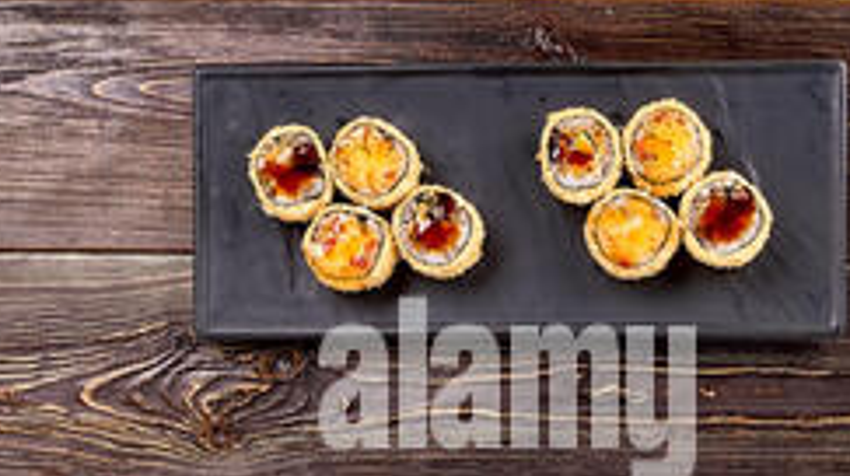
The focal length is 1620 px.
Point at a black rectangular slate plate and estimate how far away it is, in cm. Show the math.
Position in the image: (519, 208)
Edge pixels: (197, 194), (841, 201)
Size in pixels = √((841 − 197)² + (201 − 194)²) = 644 px
Real size ≈ 30.8 cm
Depth = focal length × real size / size in pixels = 1620 × 30.8 / 644 = 77.5 cm
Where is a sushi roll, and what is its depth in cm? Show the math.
Position in the image: (725, 222)
Edge pixels: (715, 173), (732, 267)
Size in pixels = √((732 − 715)² + (267 − 173)²) = 96 px
Real size ≈ 4.4 cm
Depth = focal length × real size / size in pixels = 1620 × 4.4 / 96 = 74.3 cm
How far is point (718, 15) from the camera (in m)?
0.793
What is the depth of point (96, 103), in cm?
80.4
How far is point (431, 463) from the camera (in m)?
0.793
